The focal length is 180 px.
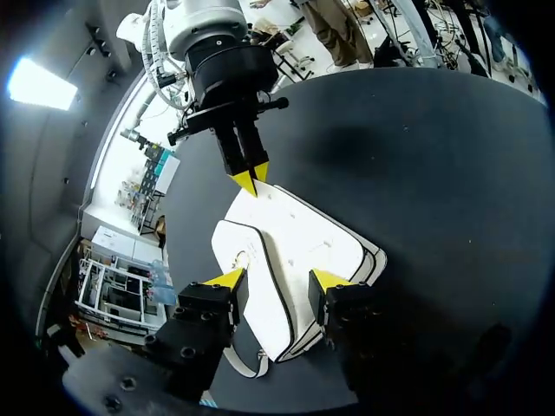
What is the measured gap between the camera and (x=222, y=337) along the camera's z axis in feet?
0.20

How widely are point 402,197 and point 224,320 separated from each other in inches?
6.91

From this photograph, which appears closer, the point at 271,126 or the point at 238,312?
the point at 238,312

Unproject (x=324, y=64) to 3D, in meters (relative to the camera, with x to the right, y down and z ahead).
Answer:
(0.666, -1.990, 1.945)

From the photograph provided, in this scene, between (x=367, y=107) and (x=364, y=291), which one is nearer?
(x=364, y=291)

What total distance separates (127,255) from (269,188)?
5.09 m

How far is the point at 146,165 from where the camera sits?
425.6cm

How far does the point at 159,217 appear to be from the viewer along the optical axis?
15.024 ft

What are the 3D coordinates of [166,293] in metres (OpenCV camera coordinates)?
(-1.981, 1.562, 2.597)

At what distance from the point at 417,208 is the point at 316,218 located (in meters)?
0.10

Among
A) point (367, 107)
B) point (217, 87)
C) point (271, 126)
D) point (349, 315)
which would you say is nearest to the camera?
point (349, 315)

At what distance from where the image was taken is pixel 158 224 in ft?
14.89

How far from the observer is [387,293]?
0.418 ft

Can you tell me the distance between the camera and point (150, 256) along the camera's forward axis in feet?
12.82

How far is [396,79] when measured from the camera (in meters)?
0.18

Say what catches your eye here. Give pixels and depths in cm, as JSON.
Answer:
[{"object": "bag", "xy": [287, 252], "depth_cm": 16.0}]

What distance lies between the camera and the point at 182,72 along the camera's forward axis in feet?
0.47

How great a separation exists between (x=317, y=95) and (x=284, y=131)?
3.91 inches
